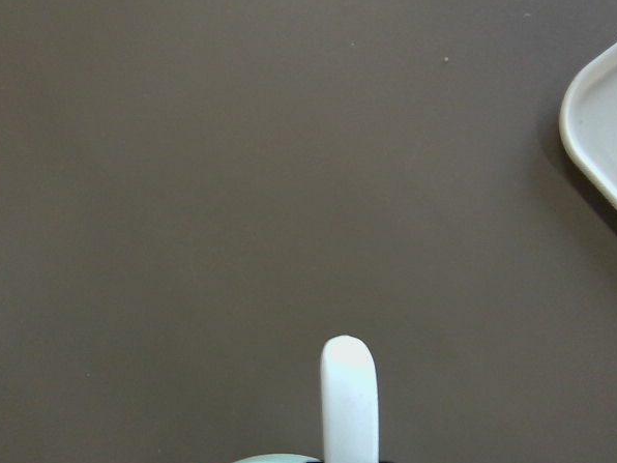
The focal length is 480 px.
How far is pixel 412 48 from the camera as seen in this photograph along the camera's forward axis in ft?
0.86

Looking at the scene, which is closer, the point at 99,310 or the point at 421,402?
the point at 421,402

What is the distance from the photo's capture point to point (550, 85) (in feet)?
0.80

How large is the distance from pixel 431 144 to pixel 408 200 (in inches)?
1.27

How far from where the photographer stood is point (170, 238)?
0.28 meters

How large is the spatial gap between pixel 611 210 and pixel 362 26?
0.16 metres

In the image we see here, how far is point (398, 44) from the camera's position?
263 mm

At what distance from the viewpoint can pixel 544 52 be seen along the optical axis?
0.25m

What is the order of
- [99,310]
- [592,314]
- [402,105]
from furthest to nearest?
[99,310] → [402,105] → [592,314]

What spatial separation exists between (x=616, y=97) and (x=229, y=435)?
26.7 centimetres

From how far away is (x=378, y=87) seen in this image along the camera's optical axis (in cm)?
26.3

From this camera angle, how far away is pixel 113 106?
299mm

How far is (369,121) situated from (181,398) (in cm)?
18.9

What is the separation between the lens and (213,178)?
0.28 metres

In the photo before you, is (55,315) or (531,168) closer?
(531,168)

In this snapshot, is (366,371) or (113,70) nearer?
(366,371)

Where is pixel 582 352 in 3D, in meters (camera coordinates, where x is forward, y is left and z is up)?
(0.232, -0.133, -0.059)

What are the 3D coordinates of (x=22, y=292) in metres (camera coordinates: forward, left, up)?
(0.304, 0.182, -0.039)

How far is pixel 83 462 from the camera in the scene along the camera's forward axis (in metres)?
0.29

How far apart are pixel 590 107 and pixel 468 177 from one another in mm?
67

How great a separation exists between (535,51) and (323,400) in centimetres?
20.7

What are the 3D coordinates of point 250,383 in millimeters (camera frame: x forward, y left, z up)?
(267, 33, -85)

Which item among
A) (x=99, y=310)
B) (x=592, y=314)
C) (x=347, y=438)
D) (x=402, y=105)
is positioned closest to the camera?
(x=347, y=438)
